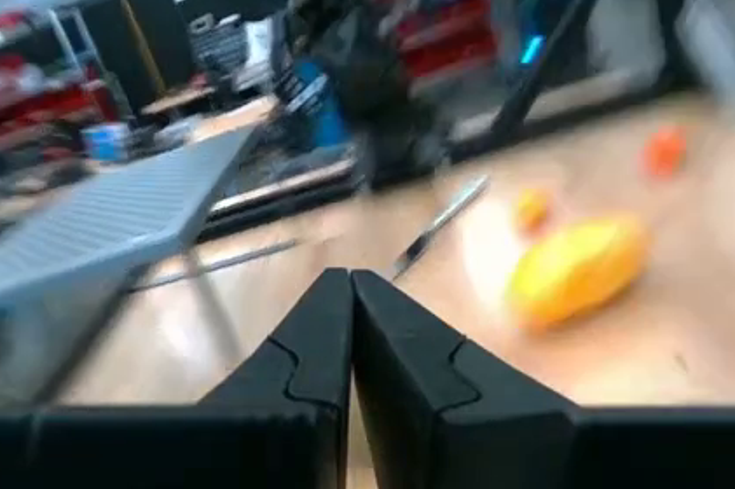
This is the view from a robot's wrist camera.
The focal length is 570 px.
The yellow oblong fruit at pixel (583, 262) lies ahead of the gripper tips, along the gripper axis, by 23.6 centimeters.
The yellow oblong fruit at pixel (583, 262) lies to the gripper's right.
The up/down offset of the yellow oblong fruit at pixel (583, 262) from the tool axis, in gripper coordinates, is 10.8 centimeters down.
